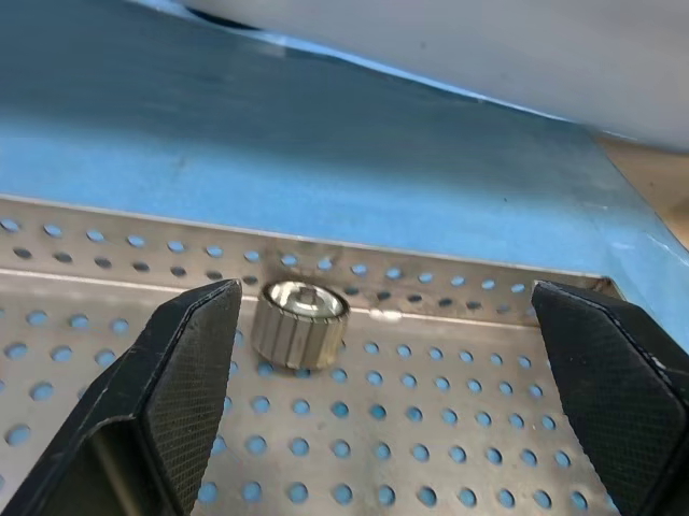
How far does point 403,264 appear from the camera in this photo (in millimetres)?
175

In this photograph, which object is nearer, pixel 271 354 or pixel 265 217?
pixel 271 354

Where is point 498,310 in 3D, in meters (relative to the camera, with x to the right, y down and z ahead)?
(0.076, 0.024, 0.198)

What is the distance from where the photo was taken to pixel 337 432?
14.9cm

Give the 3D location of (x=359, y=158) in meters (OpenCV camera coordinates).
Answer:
(0.014, -0.070, 0.289)

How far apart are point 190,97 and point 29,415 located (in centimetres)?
23.7

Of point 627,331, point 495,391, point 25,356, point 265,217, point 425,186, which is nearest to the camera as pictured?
point 627,331

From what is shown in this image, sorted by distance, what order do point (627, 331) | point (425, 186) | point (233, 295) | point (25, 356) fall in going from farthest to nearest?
point (425, 186)
point (25, 356)
point (233, 295)
point (627, 331)

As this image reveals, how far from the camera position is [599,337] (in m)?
0.076

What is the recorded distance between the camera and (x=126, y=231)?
0.156 meters

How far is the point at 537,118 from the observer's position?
1.400 feet

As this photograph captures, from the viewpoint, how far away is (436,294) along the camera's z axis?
18.8 cm

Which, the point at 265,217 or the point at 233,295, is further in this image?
the point at 265,217

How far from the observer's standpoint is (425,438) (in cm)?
15.5

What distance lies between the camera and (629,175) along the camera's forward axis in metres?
0.374

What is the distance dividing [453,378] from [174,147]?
202 millimetres

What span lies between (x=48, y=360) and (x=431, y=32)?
40.6cm

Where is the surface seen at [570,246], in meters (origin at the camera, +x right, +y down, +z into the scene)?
(0.149, -0.009, 0.269)

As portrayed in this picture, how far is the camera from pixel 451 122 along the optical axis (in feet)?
1.213

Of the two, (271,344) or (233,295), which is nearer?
(233,295)

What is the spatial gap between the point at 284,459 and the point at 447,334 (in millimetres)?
93

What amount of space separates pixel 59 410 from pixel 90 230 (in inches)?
2.48

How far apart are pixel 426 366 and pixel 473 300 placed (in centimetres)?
3.8
